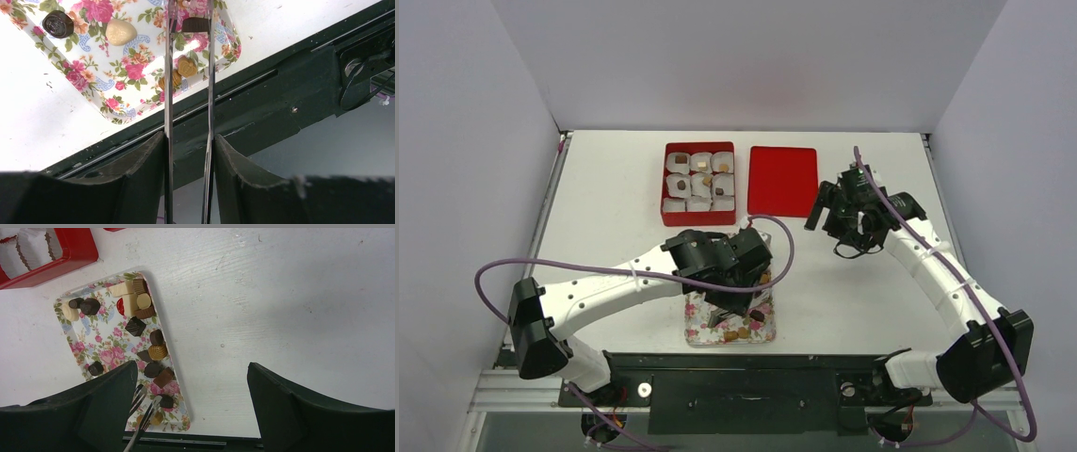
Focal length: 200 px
In the gripper's forward direction, the gap from the tips to the floral tray seen at x=108, y=353 measures 14.9 centimetres.
Measured left/right from the fingertips, the floral tray seen at x=108, y=353 sits 16.6 centimetres to the left.
